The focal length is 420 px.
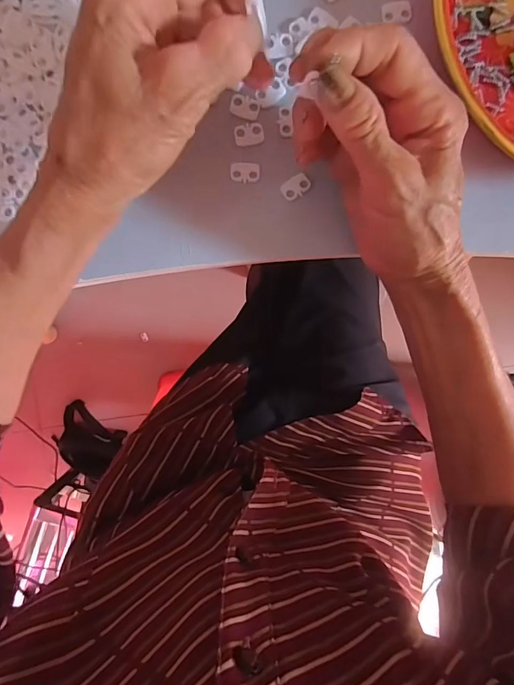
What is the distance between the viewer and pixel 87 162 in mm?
178

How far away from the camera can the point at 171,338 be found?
99.9cm

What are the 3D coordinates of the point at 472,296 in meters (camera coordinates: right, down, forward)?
(0.118, -0.025, 0.233)

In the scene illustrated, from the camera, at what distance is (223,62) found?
0.177 metres

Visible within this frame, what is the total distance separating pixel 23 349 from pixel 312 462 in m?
0.272

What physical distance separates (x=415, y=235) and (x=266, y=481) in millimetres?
206

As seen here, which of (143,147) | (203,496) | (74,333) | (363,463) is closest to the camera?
(143,147)

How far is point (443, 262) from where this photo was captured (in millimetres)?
221

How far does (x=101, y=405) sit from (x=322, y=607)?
0.862 meters

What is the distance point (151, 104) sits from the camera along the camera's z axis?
0.564ft

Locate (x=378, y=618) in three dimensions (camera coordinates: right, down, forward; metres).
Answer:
(0.071, 0.162, 0.240)

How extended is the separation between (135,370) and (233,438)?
2.187ft

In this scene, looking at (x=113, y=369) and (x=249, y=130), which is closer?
(x=249, y=130)

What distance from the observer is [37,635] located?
8.11 inches

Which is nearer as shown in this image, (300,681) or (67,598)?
(300,681)

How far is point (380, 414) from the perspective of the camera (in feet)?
1.330

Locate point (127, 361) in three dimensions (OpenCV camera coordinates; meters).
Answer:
(-0.303, 0.047, 0.989)

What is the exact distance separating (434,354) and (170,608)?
0.212 meters

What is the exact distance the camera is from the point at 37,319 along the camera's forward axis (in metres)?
0.221

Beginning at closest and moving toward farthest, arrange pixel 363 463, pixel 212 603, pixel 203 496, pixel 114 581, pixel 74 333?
pixel 212 603 → pixel 114 581 → pixel 203 496 → pixel 363 463 → pixel 74 333

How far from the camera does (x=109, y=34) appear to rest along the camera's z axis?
167mm

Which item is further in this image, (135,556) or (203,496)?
(203,496)
